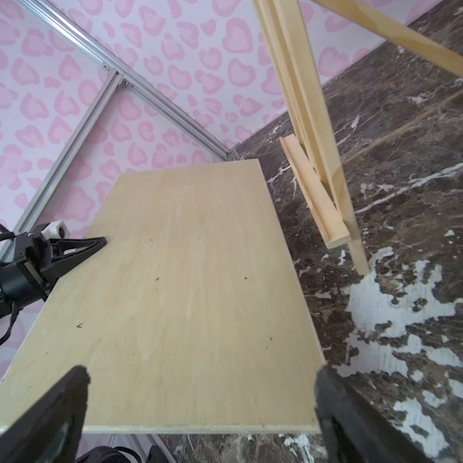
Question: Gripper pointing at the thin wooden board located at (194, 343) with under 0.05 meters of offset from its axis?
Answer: no

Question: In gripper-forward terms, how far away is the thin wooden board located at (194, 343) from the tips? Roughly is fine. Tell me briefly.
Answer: 0.11 meters.

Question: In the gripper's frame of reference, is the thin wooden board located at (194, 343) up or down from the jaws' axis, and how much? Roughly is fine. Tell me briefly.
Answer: Move the gripper 0.11 meters down.

